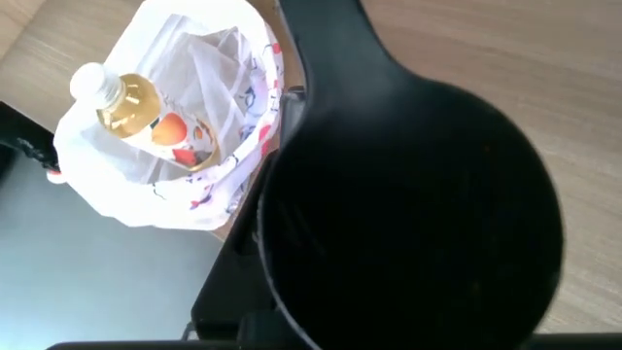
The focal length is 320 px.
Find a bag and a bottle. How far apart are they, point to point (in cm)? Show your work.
Bag: at (139, 190), depth ≈ 34.4 cm
Bottle: at (143, 118), depth ≈ 32.0 cm
Offset across the image ≈ 7.6 cm
Depth offset = 34.4 - 32.0 = 2.4 cm
Distance = √(offset across the image² + depth offset²) = √(7.6² + 2.4²) = 8.0 cm
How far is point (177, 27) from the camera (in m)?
0.454
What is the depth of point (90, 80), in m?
0.286
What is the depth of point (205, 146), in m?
0.410
